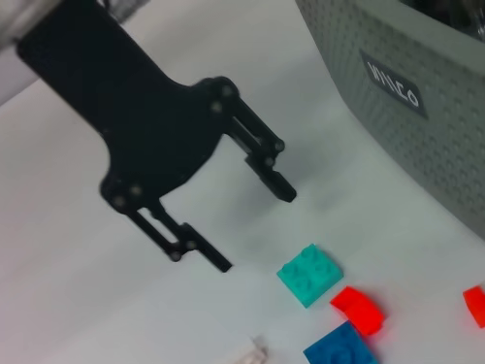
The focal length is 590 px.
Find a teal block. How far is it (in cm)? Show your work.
Location: (309, 275)
Opposite edges: (291, 290), (330, 257)
Apparent size = √((330 - 291)² + (290 - 257)²) = 51 px
Real size ≈ 3.2 cm
Distance = focal length · real size / apparent size = 590 · 3.2 / 51 = 37.0 cm
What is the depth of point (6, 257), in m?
0.533
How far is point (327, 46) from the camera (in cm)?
37.5
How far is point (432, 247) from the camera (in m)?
0.355
